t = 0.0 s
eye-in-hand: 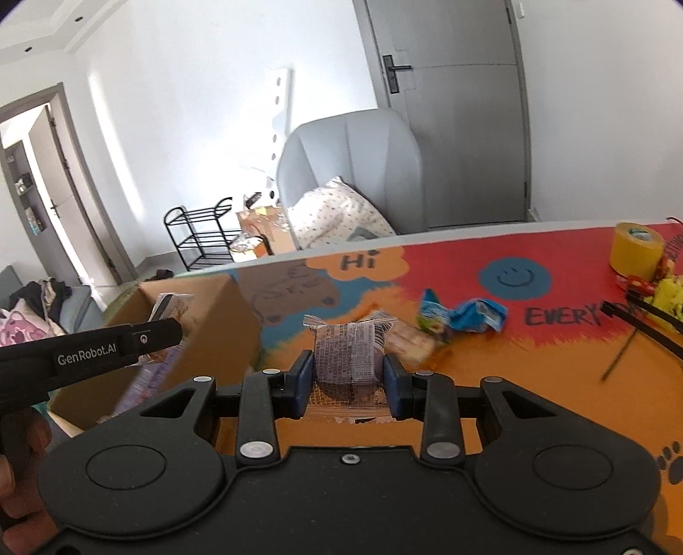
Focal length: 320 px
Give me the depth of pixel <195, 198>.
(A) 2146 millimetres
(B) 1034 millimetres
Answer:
A
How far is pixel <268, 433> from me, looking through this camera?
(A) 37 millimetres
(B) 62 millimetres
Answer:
B
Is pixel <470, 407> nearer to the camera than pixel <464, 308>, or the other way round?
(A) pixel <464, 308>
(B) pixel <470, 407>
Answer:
B
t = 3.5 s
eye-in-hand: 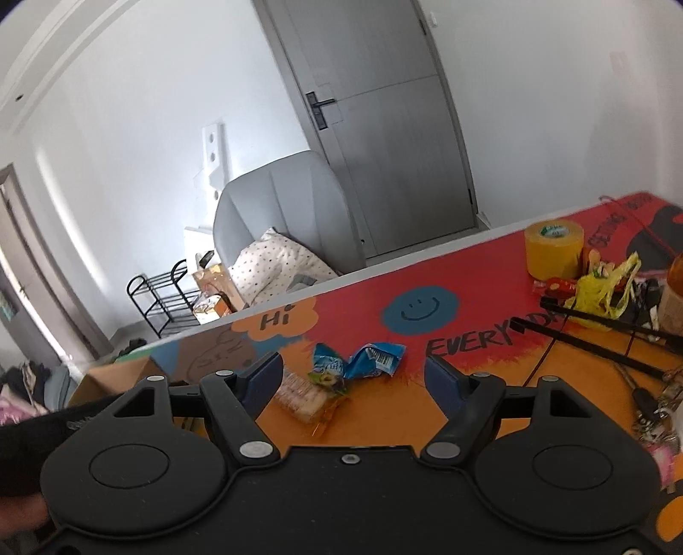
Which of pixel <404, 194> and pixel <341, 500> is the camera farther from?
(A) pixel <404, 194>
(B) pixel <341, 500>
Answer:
A
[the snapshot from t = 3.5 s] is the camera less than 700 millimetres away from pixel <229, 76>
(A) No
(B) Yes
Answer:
A
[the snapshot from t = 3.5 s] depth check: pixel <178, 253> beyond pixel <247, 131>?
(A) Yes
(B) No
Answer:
A
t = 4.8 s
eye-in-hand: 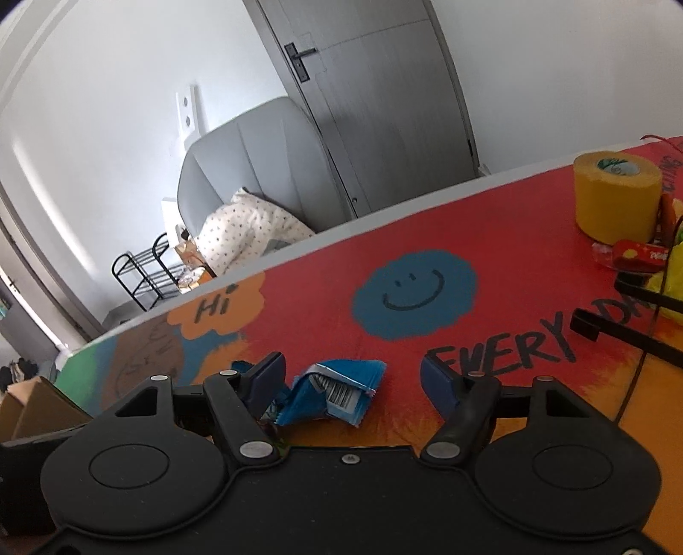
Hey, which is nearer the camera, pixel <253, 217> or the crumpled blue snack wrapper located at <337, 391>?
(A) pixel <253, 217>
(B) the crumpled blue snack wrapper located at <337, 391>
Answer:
B
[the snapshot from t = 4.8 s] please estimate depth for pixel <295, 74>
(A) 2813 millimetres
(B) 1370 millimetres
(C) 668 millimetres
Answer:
B
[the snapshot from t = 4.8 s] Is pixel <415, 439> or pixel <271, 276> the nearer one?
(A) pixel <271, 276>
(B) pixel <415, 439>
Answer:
B
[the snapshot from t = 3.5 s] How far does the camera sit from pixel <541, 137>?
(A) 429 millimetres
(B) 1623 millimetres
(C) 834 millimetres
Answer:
C
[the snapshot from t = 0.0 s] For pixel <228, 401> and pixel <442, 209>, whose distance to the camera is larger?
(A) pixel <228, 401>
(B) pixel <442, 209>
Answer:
B
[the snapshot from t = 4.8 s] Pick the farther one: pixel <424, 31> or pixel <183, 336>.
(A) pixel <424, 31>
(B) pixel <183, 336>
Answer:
A
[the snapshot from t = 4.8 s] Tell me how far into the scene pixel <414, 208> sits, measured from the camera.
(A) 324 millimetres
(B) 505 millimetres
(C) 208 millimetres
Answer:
A
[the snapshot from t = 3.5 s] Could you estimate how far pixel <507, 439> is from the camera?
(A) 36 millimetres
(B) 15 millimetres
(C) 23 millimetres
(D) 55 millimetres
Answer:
D
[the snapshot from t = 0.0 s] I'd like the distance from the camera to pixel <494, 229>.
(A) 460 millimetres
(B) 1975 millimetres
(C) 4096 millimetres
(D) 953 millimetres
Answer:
A
